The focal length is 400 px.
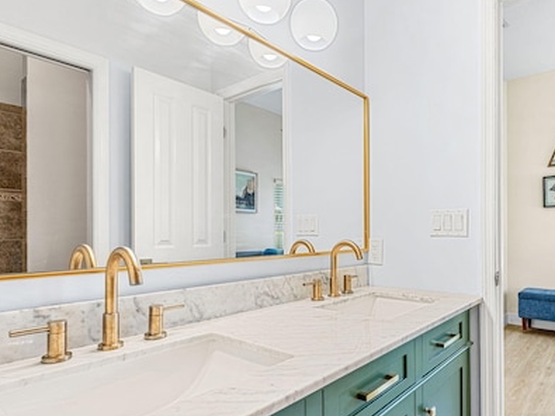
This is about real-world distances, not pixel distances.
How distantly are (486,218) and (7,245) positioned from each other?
5.00 ft

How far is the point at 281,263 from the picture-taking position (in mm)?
1616

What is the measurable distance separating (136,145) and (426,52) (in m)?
1.31

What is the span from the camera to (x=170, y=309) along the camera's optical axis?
1151mm

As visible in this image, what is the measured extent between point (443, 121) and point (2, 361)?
166 cm

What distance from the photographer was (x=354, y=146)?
1.95 meters

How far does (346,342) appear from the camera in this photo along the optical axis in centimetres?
96

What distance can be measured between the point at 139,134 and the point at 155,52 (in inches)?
10.2

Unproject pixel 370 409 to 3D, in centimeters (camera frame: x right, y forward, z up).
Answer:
(22, 90, -47)

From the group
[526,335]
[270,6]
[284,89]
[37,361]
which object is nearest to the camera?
[37,361]

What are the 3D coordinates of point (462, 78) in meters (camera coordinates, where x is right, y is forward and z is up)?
(0.78, 1.64, 0.54)

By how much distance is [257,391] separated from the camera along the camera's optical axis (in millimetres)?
680

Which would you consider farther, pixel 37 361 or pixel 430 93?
pixel 430 93

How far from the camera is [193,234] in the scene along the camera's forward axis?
132cm

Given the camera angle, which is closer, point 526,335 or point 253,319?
point 253,319

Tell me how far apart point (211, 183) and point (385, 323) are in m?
0.72

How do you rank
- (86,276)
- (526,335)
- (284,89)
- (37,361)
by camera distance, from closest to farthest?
(37,361) → (86,276) → (284,89) → (526,335)

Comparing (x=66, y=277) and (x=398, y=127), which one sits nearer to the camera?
(x=66, y=277)

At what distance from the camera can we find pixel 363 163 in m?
1.95

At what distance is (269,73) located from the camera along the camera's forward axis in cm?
162

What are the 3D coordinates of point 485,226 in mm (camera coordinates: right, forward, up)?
(833, 1519, -76)

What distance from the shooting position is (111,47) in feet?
3.93

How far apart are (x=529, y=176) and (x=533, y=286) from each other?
123cm
